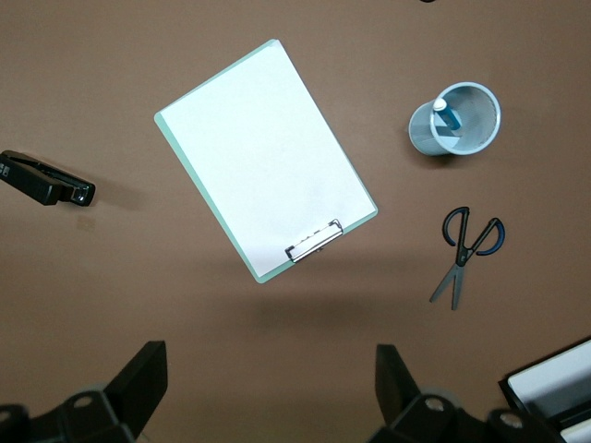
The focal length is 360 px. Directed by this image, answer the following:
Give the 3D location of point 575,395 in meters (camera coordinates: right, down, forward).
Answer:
(0.434, 0.269, 0.554)

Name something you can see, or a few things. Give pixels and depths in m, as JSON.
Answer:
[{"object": "blue marker", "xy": [446, 118], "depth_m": 0.464}]

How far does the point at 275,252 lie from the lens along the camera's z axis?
0.56m

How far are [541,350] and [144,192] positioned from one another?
0.68m

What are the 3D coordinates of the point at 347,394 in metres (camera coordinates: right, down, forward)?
(0.082, 0.282, 0.583)

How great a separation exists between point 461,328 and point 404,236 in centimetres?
17.5

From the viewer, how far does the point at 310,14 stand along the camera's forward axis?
20.86 inches

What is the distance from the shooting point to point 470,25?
0.53 m

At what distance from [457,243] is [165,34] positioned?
1.803ft

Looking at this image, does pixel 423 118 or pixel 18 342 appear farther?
pixel 18 342

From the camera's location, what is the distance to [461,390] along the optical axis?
1.900 feet

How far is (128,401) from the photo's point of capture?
0.12m

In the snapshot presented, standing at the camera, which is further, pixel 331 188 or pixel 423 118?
pixel 331 188

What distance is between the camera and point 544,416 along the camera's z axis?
0.56m

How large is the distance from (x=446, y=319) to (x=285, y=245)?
0.28 m

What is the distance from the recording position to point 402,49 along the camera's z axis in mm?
533

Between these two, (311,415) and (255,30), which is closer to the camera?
(255,30)

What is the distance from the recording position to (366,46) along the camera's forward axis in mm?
533
